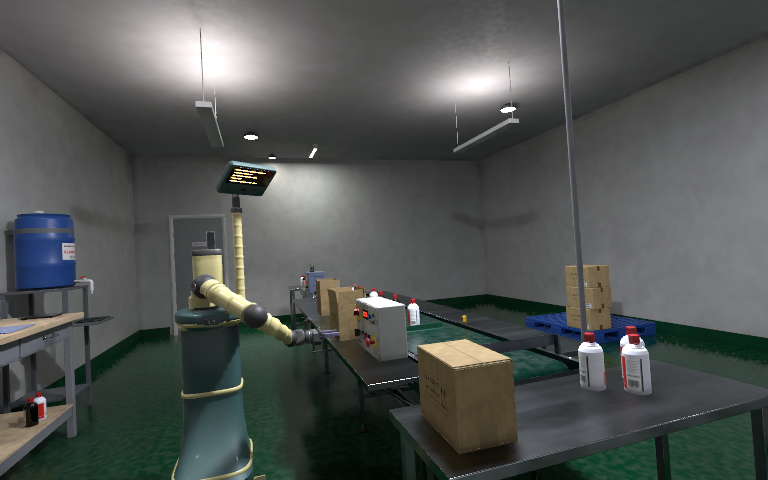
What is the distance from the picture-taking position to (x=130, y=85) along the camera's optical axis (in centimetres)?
410.6

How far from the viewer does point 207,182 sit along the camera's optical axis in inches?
279.05

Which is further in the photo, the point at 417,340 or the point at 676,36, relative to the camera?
the point at 676,36

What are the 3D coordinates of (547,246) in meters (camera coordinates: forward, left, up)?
(6.865, -2.838, -0.113)

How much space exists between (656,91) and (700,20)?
1.52m

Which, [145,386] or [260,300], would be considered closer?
[145,386]

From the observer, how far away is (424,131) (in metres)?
6.34

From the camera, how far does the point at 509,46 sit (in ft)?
12.33

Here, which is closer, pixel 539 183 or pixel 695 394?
pixel 695 394

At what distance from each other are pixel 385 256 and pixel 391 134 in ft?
8.64

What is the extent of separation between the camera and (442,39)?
11.680 ft

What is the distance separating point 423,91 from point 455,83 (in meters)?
0.39

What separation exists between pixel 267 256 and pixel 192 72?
3.97 metres

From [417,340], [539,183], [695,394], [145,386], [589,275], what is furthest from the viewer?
[539,183]

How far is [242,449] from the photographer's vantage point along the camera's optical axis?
189.3 centimetres

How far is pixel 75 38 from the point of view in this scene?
10.531 ft

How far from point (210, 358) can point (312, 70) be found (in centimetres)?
310.6

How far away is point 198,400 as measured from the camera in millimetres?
1897

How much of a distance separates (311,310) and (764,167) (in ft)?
15.13

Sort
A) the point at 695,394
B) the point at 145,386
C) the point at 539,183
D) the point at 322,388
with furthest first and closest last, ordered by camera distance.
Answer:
1. the point at 539,183
2. the point at 145,386
3. the point at 322,388
4. the point at 695,394

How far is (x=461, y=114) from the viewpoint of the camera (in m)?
5.62

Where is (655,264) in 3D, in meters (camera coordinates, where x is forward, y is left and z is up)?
(5.022, -3.448, -0.311)

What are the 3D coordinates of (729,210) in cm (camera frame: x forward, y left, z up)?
(421.2, -368.0, 31.4)
